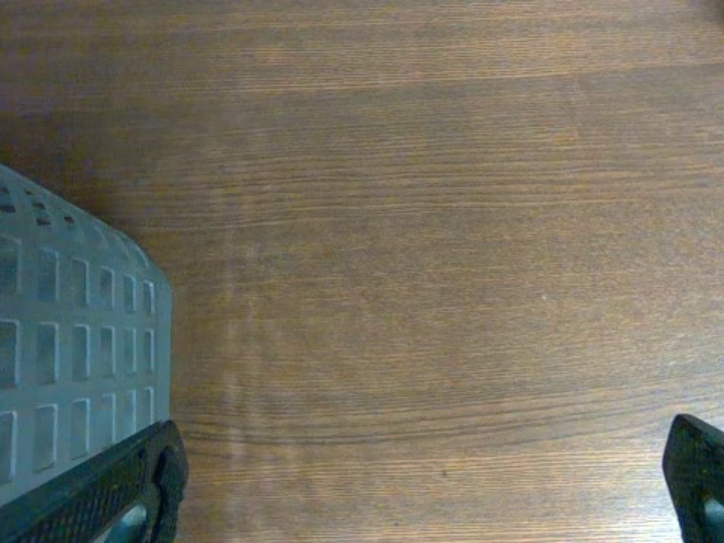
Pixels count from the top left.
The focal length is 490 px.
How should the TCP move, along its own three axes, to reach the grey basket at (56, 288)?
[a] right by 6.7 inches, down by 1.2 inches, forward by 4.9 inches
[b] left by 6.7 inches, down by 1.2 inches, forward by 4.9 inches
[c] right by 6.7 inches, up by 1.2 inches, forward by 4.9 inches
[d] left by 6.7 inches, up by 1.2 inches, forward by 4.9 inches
b
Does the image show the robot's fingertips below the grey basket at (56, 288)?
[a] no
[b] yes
b
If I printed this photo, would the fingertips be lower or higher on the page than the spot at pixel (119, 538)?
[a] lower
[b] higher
b
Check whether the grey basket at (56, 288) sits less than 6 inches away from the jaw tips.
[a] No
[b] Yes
a
